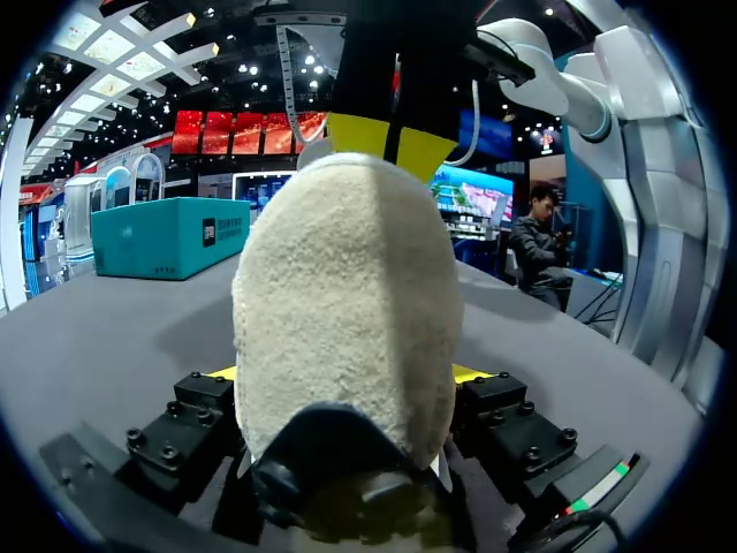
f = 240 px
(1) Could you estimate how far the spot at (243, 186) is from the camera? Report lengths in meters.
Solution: Approx. 4.283 meters
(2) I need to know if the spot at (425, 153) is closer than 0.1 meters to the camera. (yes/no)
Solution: Yes
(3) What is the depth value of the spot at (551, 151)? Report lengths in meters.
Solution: Approx. 2.935 meters
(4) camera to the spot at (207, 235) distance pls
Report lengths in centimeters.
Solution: Approx. 40.9 centimeters
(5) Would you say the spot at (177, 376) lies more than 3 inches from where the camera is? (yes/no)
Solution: Yes
